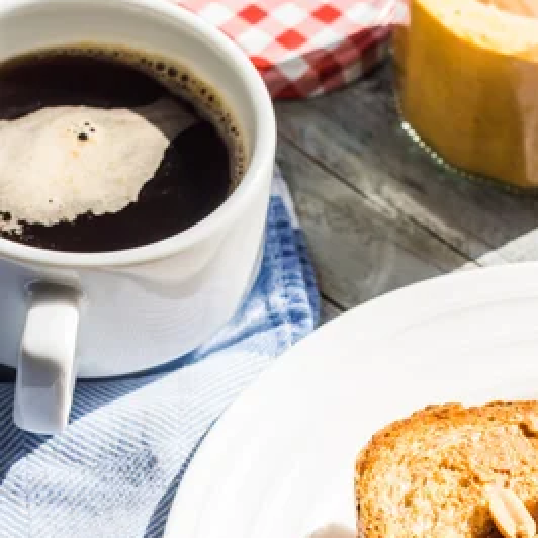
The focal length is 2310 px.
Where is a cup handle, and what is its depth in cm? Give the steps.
Location: (47, 359)
Edges: (39, 433), (55, 284)
Size in pixels = sqrt((55 - 39)**2 + (433 - 284)**2) = 150 px
Real size ~ 3.7 cm
Depth = focal length * real size / size in pixels = 2310 * 3.7 / 150 = 57.0 cm
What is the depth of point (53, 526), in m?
0.601
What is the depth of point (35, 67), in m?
0.615
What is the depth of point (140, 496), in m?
0.606
